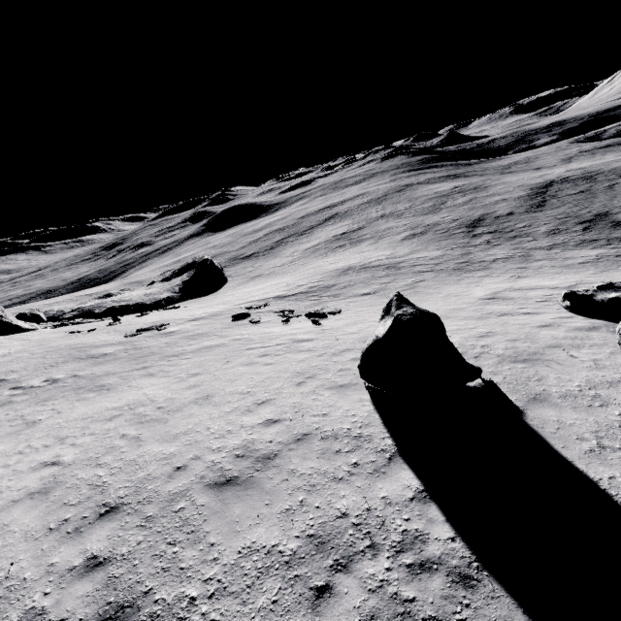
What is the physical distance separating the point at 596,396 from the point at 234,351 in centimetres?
1208

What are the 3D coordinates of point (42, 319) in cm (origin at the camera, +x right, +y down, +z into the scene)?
(-3356, 115, 3884)

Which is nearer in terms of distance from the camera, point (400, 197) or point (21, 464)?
point (21, 464)

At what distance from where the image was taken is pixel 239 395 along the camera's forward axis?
9758mm

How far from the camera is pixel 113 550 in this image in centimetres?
543

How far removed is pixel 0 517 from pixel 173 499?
3720mm

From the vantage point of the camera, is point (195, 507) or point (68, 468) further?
point (68, 468)

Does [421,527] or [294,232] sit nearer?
[421,527]

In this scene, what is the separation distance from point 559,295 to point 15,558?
22.8 meters

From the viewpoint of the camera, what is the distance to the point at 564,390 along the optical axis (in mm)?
7840

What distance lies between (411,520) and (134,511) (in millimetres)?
5260

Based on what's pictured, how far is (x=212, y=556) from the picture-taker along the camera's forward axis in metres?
5.08

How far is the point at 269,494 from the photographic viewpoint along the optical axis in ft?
19.8

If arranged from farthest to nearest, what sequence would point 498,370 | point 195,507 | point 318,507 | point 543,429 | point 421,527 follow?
1. point 498,370
2. point 543,429
3. point 195,507
4. point 318,507
5. point 421,527

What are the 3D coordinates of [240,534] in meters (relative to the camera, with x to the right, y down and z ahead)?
(-1.22, 3.87, 5.37)

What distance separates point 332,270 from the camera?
33.6 metres

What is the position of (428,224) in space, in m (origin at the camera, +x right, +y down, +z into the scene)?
(17.16, -12.50, 45.19)

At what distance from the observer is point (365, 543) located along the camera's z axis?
491 cm

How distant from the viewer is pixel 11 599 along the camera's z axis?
4910mm

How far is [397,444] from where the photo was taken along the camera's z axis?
22.2 feet

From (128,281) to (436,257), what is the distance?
2871 inches

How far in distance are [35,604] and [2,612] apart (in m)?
0.48

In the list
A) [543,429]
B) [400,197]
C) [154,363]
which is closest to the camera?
[543,429]
